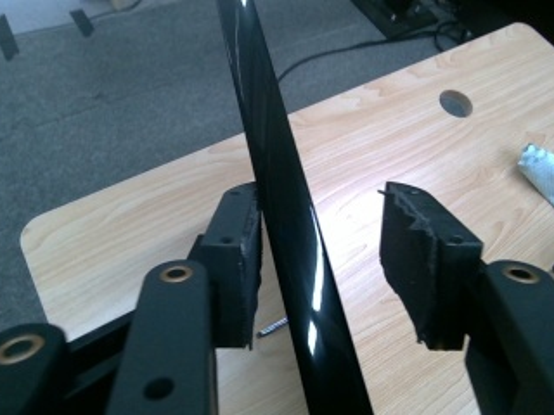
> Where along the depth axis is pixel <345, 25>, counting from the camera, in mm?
Approximately 1524 mm.
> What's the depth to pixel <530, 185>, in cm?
The depth is 46.6 cm.
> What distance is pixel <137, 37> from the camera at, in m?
The depth is 1.382 m.
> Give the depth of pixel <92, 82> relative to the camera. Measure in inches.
Maybe 49.9 in.
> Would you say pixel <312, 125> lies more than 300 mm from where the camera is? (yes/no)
Yes.
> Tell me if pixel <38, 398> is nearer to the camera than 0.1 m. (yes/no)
Yes.
